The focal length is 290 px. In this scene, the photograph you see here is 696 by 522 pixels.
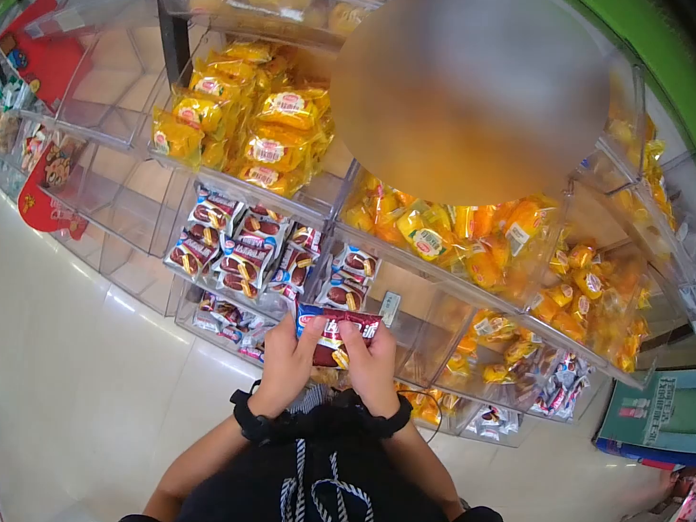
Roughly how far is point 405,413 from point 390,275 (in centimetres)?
41.7

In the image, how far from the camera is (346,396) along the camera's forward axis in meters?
0.34

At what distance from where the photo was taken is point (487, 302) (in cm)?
37.0

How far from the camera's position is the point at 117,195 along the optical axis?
0.63 m

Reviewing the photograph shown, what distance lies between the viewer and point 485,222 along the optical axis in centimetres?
42.3

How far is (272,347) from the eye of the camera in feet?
0.95

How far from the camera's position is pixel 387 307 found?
0.68m

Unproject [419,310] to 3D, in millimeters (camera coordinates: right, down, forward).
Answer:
(175, 117, 688)

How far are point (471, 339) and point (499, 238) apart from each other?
0.32 metres

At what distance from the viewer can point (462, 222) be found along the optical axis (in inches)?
16.38

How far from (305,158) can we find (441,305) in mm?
481

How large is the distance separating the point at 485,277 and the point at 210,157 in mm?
435

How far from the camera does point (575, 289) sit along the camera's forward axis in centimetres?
50.7

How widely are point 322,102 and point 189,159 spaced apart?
21.3cm

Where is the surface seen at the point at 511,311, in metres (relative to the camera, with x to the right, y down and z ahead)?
(0.238, 0.070, 0.372)

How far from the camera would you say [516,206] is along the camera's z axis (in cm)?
40.3

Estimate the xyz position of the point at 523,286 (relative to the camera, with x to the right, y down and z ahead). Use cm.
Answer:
(32.8, 4.4, 47.4)

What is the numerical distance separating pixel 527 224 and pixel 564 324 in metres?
0.26
